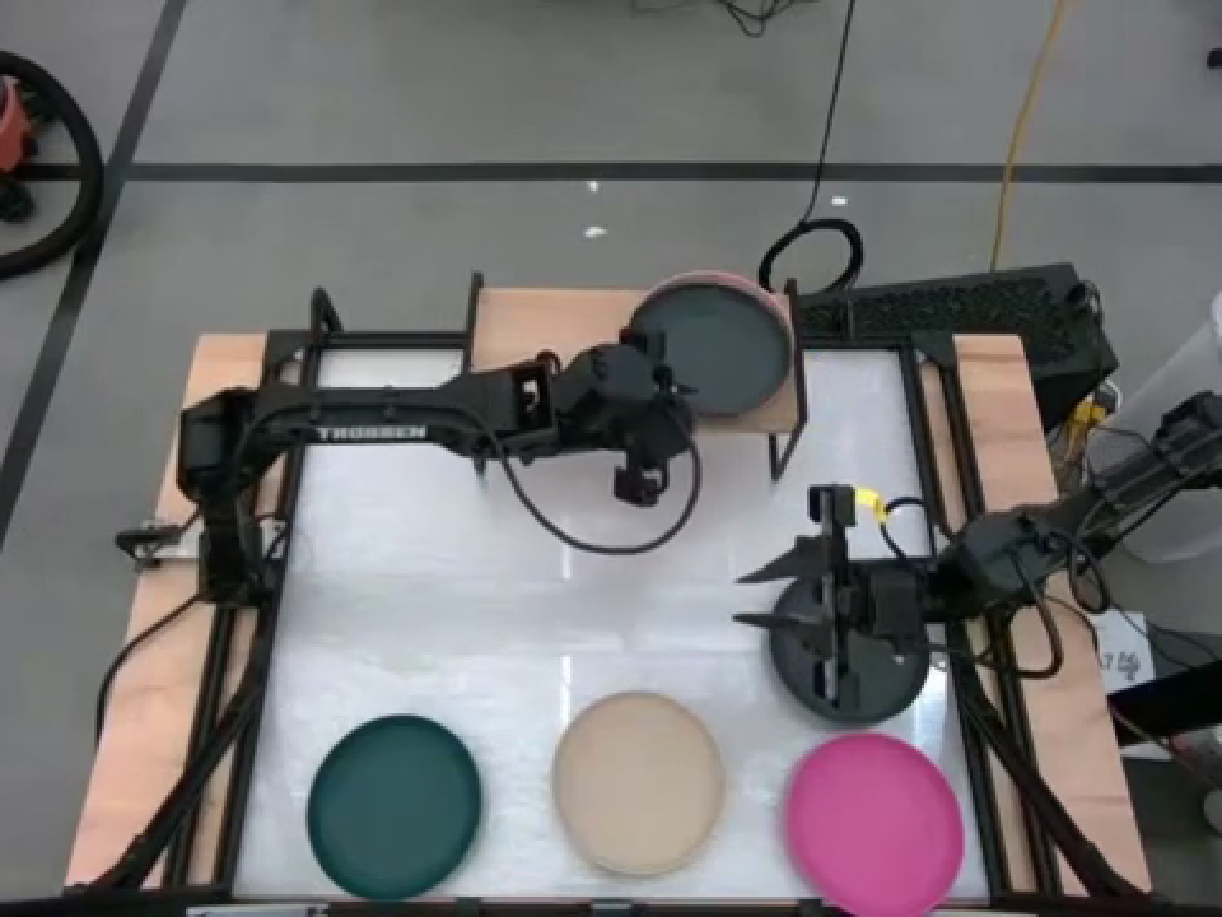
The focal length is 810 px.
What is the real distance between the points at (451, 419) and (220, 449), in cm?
20.0
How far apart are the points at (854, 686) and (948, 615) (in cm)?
10.0
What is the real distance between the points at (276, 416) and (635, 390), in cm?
29.7
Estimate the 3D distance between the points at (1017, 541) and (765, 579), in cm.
18.4
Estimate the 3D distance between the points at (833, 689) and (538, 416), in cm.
33.5
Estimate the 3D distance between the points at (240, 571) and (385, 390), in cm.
34.9
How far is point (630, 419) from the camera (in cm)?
77.6
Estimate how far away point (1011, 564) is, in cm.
58.0
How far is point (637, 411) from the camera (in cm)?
77.0
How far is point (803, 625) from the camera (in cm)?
64.2
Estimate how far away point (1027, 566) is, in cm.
58.0
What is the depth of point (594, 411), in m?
0.701
